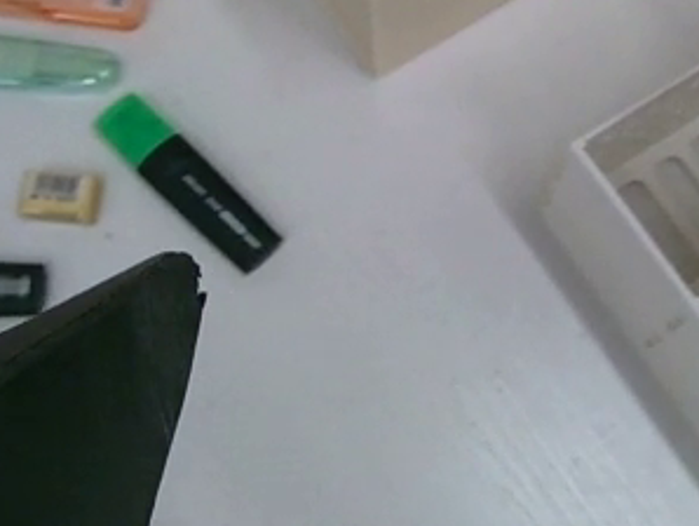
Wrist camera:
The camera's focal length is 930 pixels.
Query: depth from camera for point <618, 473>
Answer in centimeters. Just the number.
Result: 41.2
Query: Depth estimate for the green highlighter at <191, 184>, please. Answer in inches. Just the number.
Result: 17.5
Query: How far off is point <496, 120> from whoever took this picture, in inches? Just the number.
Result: 18.1
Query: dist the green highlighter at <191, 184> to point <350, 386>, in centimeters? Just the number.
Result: 11.8
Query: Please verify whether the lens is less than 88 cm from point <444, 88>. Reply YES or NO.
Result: YES.
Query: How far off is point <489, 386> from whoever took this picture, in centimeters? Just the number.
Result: 42.6
